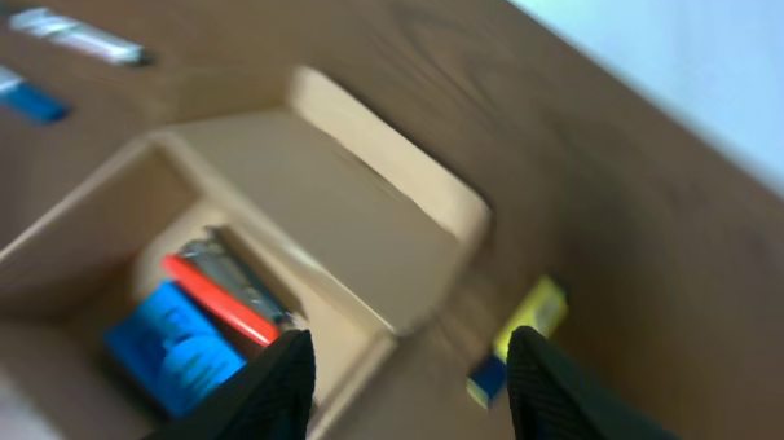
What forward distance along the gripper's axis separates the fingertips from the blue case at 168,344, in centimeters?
14.4
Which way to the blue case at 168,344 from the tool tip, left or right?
left
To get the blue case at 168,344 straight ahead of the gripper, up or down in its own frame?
down
